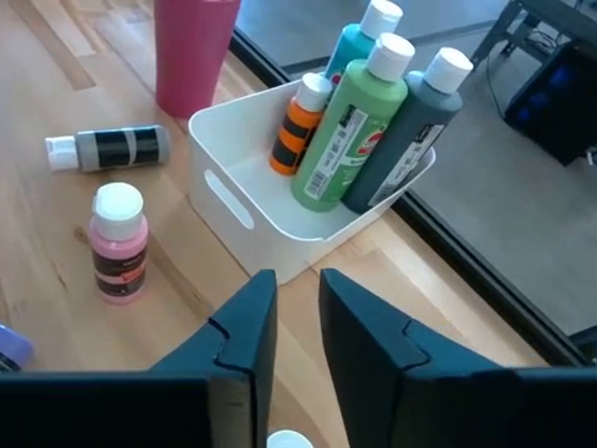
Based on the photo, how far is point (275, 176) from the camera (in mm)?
401

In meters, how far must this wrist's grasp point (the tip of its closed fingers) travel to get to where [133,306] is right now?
0.216

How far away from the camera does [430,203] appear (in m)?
1.824

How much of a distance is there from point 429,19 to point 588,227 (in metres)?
1.859

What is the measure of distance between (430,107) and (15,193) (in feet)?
1.081

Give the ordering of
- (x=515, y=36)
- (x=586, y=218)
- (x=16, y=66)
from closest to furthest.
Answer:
(x=16, y=66), (x=586, y=218), (x=515, y=36)

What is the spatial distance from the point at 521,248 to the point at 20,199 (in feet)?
6.353

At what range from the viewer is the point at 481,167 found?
2110mm

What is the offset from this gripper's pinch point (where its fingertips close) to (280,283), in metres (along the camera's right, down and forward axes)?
(-0.017, 0.030, 0.219)

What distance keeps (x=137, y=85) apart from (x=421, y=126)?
11.67 inches

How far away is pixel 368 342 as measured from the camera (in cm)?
7.5

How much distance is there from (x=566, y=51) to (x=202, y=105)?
7.827 feet

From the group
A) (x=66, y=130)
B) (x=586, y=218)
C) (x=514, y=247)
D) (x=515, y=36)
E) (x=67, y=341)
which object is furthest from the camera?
(x=515, y=36)

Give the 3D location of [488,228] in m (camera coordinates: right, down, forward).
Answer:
(0.830, 0.019, 1.843)

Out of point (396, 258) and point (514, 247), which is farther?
point (514, 247)

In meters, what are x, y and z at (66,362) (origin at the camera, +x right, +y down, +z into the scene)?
(-0.149, 0.089, 0.248)

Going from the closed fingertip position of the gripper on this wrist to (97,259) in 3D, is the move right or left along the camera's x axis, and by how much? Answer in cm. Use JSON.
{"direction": "left", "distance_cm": 12.5}

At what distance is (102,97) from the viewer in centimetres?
39.6

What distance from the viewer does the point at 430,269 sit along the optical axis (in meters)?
0.401

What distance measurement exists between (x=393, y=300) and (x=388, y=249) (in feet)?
0.180

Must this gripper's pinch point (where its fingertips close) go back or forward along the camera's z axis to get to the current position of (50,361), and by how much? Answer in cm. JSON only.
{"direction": "forward", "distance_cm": 13.6}

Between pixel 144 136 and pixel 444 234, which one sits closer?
pixel 144 136

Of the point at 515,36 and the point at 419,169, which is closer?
the point at 419,169

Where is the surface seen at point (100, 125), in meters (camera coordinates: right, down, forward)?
(-0.191, -0.095, 0.374)

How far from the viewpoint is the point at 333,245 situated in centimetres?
34.4

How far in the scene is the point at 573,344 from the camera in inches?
15.52

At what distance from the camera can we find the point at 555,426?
38mm
